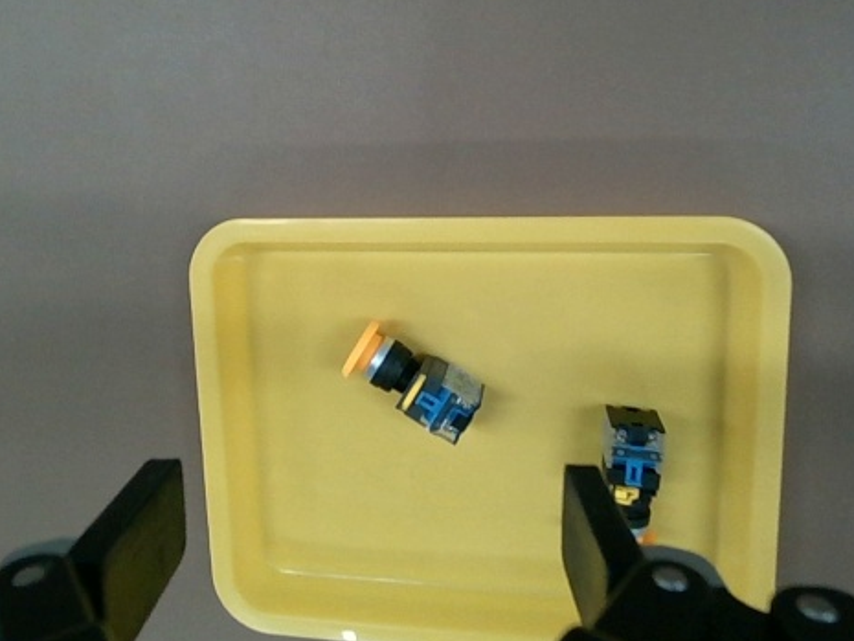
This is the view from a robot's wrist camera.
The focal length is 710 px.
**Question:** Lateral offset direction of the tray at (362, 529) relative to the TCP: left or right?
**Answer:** My answer: left.

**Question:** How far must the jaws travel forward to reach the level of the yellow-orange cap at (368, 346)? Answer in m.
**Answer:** 0.236 m or so.

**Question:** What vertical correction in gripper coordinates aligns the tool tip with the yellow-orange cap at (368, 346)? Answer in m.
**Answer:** Move 0.034 m down.

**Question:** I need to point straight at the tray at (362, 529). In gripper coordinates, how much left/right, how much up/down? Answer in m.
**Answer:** Move the gripper 0.028 m left and 0.165 m down.

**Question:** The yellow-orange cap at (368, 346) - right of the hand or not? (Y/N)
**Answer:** N

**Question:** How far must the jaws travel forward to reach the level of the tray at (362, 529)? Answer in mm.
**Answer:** Around 272 mm forward.

